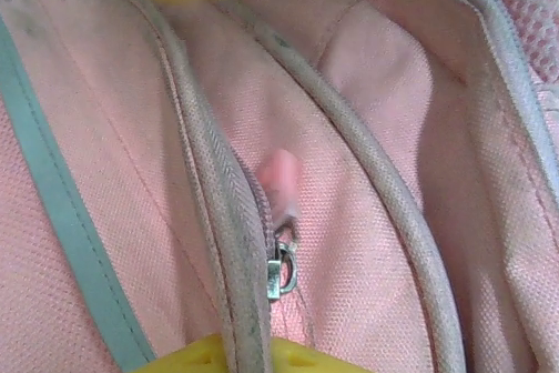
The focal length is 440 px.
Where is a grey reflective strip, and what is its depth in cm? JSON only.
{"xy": [113, 314], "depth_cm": 11.4}
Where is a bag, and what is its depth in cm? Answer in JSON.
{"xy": [85, 137], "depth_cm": 13.6}
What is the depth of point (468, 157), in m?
0.11
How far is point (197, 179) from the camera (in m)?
0.10
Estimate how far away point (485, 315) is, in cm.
10.3
